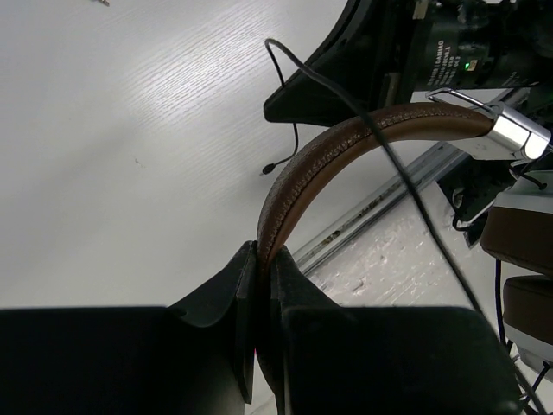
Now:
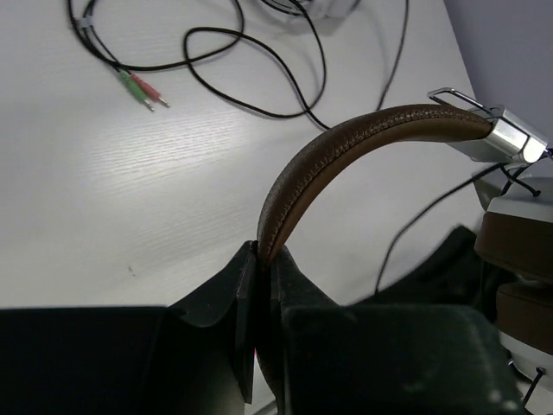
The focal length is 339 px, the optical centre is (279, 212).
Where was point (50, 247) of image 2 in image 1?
[65, 156]
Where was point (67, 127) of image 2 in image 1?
[37, 44]
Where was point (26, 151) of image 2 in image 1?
[12, 77]
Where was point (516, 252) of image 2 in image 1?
moved
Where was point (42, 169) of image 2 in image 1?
[32, 90]
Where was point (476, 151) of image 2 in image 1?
moved
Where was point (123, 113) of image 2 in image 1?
[81, 15]
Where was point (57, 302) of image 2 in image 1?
[87, 199]
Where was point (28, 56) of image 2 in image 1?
out of view
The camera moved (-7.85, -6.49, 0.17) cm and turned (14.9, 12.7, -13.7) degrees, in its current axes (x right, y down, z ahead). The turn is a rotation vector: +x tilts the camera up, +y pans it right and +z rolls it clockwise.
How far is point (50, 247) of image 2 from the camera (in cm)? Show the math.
Same point in image 1: (65, 156)
Lens distortion: small
With the camera's turn undone = (65, 156) rotated by (-14.9, -12.7, 13.7) degrees = (-36, 176)
Shift in x = -36 - 50 = -86 px
Pixels from centre = -36 - 279 = -315 px
Depth = (focal length * move right - pixels from centre * move ahead) / shift = (339 * (-7.85) - (-315) * 0.17) / (-86) = (-2661.15 - (-53.55)) / (-86) = -2607.6 / (-86) = 30.3 cm
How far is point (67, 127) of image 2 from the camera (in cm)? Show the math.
Same point in image 1: (37, 44)
Lens distortion: small
With the camera's turn undone = (37, 44) rotated by (-14.9, -12.7, 13.7) degrees = (-14, 60)
Shift in x = -14 - 67 = -81 px
Pixels from centre = -14 - 279 = -293 px
Depth = (focal length * move right - pixels from centre * move ahead) / shift = (339 * (-7.85) - (-293) * 0.17) / (-81) = (-2661.15 - (-49.81)) / (-81) = -2611.34 / (-81) = 32.2 cm
